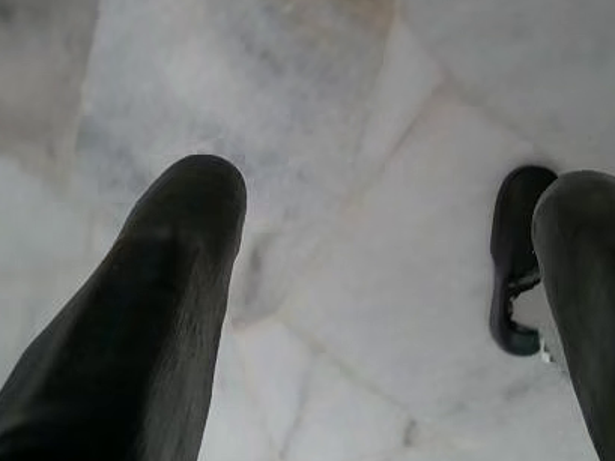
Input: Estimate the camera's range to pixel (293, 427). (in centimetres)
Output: 71 centimetres
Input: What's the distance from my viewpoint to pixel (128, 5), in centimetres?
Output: 66 centimetres
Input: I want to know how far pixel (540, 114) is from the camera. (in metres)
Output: 0.60 metres
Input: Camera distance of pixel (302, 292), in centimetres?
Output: 68 centimetres
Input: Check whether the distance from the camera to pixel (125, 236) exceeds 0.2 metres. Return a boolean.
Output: False
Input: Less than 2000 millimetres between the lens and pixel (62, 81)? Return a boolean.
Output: True
